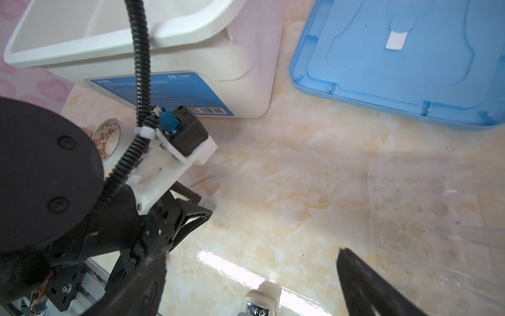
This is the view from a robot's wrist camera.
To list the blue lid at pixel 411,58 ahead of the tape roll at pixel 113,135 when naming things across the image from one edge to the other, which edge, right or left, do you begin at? right
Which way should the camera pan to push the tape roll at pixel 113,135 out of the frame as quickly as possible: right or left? right
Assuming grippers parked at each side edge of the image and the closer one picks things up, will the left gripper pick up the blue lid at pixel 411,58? no
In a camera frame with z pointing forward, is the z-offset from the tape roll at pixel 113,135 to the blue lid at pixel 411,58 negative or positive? negative
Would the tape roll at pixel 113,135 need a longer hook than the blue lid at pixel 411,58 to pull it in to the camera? yes
